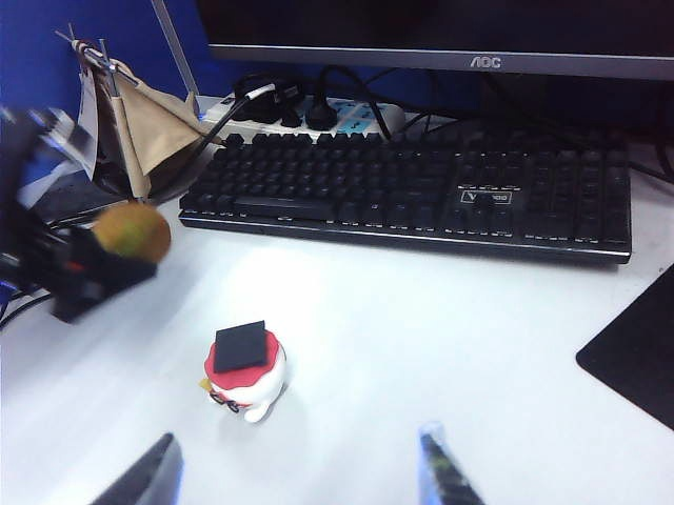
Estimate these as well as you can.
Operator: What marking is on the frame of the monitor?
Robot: The letters AOC
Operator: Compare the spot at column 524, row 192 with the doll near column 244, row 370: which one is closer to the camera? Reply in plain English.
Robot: It looks like the doll near column 244, row 370 is nearer.
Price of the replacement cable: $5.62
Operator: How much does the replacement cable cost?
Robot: The replacement cable costs $5.62.
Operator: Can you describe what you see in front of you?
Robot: I see a white desk with a black keyboard in front of an AOC monitor, with cables and a power strip behind it. A small red and white figure with a black square on top sits on the desk, and at the left a blurry dark gripper is holding a round orange-yellow object. The tips of another gripper show at the bottom edge.
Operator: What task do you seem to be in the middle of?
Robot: It looks like a round orange-yellow object is being moved over the desk by a gripper.
